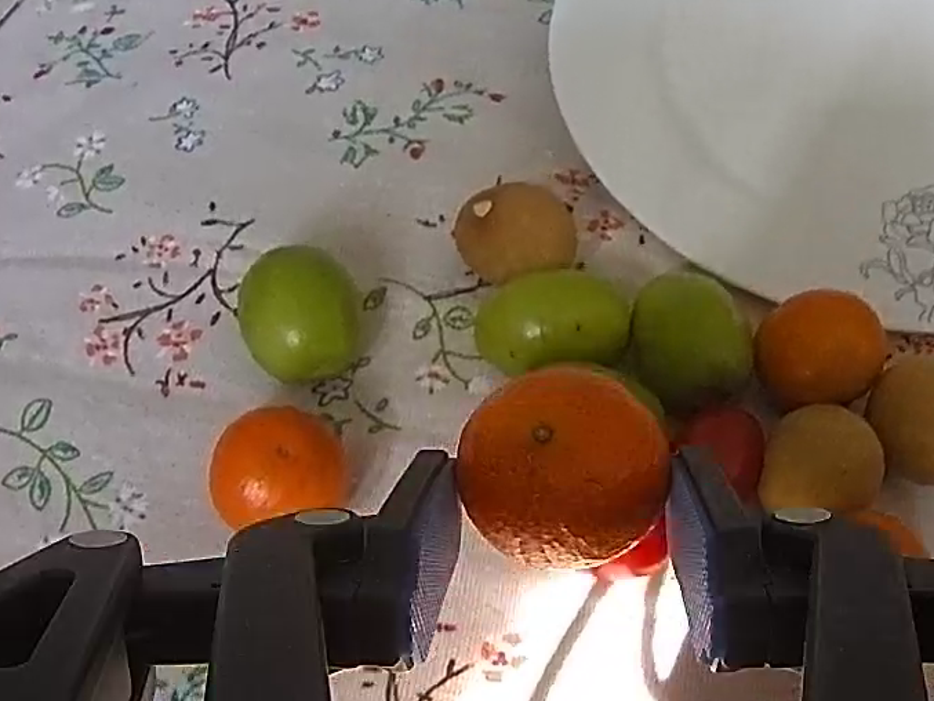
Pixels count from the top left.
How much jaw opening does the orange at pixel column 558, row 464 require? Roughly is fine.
3 cm
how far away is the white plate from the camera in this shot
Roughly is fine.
32 cm
